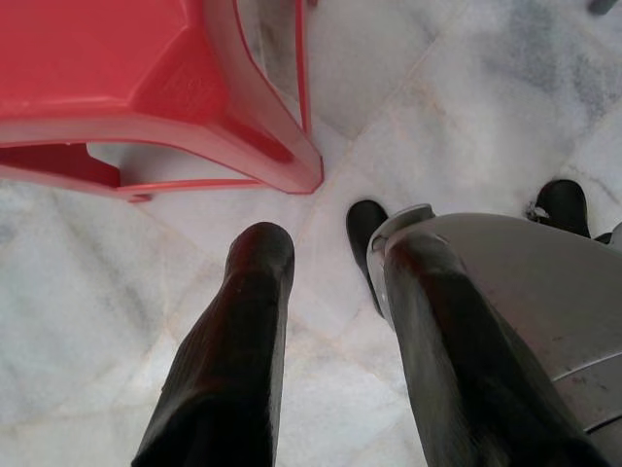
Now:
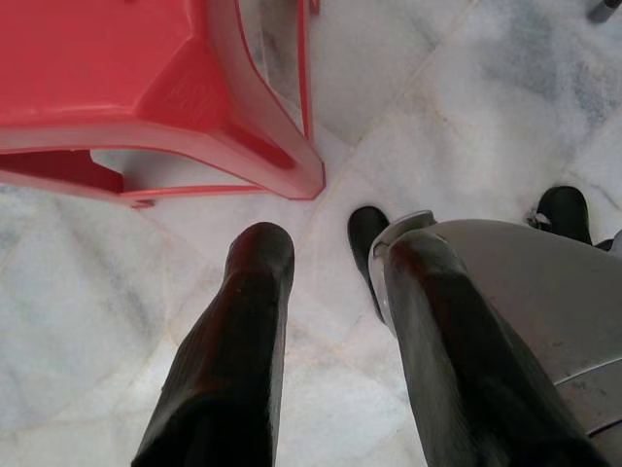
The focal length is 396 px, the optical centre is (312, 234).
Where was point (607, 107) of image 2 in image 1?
[607, 100]
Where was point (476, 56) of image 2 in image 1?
[476, 49]
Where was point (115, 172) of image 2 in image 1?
[111, 166]
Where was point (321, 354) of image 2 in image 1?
[319, 348]
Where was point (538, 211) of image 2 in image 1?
[537, 205]
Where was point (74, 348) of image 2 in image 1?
[72, 343]
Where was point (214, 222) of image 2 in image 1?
[212, 216]
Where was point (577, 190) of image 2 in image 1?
[576, 183]
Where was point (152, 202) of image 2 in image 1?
[149, 197]
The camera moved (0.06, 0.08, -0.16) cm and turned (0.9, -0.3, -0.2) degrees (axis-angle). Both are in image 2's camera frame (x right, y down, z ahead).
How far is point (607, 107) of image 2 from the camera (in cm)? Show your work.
Match in image 1: (607, 100)
Lens distortion: small
With the camera's turn undone = (607, 100) rotated by (-0.9, 0.3, 0.2) degrees = (609, 107)
Disparity in x = 609 - 607 = 2 px, too small to triangulate
Estimated depth ≈ 58.9 cm
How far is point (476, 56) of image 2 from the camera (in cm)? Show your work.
Match in image 1: (476, 49)
Lens distortion: small
With the camera's turn undone = (476, 49) rotated by (-0.9, 0.3, 0.2) degrees = (478, 57)
Disparity in x = 478 - 476 = 2 px, too small to triangulate
Estimated depth ≈ 59.6 cm
